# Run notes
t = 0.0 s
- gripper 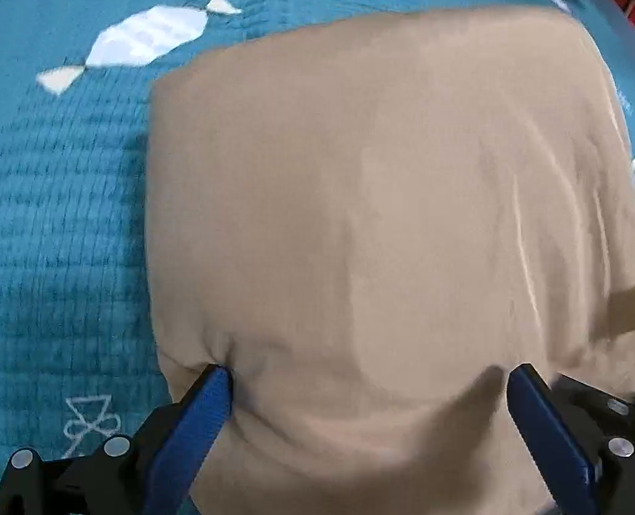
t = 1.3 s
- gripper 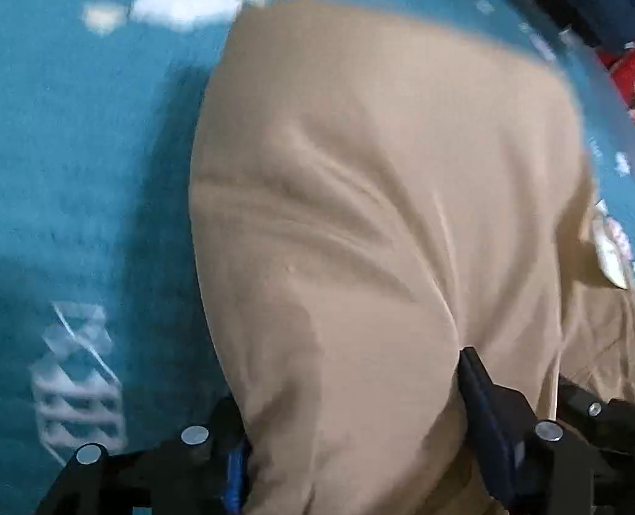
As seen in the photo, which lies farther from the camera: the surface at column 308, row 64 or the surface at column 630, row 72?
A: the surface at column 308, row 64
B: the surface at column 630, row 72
B
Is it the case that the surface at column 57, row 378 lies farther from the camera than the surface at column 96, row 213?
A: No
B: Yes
A
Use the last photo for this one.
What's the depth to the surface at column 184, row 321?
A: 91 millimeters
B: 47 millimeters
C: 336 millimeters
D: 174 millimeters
D
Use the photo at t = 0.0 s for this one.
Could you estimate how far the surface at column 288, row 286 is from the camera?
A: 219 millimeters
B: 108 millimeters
B
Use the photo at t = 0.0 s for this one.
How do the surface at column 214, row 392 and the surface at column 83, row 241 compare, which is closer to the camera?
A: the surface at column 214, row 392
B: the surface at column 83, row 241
A
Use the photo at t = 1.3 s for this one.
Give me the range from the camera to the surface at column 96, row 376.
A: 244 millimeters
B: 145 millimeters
B
